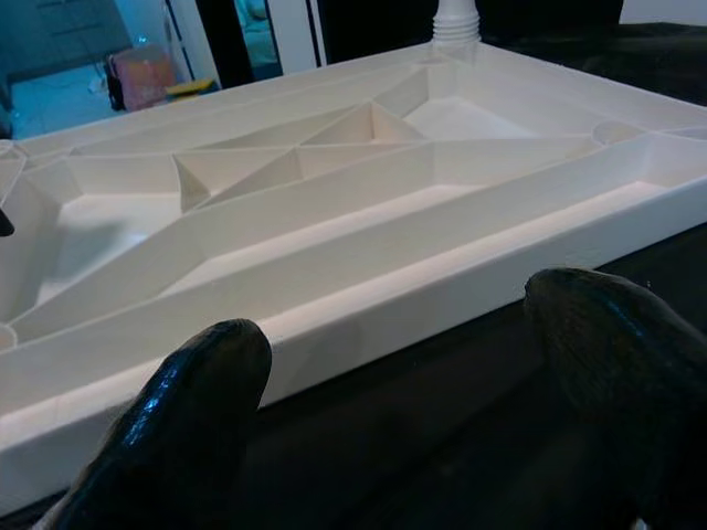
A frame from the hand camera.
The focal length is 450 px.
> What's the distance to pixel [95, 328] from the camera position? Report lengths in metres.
0.139 metres
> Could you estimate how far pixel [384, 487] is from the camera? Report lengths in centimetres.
15.1 centimetres
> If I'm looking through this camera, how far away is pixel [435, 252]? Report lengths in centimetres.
17.6 centimetres
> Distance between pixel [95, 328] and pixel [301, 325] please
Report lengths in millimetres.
64 millimetres
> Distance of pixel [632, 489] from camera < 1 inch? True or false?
false
